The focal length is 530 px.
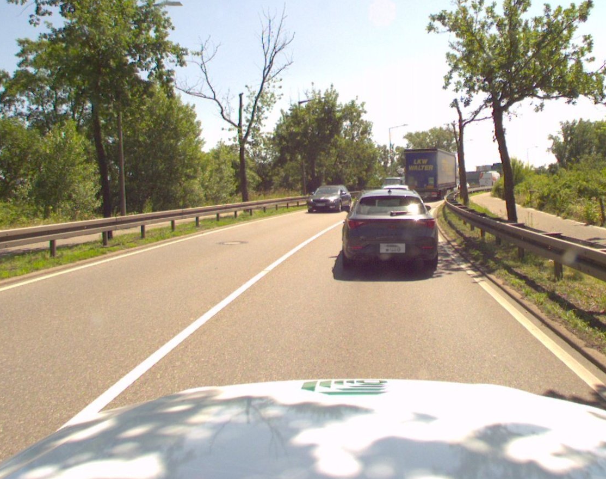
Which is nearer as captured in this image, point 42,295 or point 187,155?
point 42,295

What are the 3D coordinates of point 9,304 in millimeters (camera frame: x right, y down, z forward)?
(-3753, 792, 7201)

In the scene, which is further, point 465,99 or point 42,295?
point 465,99

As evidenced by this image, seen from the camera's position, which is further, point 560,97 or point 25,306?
point 560,97

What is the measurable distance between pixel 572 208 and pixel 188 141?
60.2ft

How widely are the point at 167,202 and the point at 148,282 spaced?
817 inches

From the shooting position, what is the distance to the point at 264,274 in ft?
30.5

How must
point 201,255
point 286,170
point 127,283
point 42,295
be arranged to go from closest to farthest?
1. point 42,295
2. point 127,283
3. point 201,255
4. point 286,170

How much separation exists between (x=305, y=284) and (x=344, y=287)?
0.69m

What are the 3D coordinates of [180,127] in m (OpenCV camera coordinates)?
(-6.31, -5.79, 27.38)

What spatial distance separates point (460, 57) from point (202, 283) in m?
7.99

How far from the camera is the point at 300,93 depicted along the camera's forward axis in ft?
123

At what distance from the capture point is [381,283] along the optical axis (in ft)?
26.7

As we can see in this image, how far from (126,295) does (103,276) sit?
198cm

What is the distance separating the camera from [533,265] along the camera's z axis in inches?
338

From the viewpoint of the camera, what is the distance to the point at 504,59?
12047mm

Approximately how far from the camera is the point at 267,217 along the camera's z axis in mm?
24381

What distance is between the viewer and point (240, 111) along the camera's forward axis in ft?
86.3

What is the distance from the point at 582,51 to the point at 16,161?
1173 inches

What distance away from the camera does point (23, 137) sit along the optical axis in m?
28.2

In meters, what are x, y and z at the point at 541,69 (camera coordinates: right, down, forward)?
(5.98, -4.17, 12.45)

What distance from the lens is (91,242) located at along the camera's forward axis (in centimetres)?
1498

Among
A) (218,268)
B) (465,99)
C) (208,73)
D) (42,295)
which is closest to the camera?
(42,295)
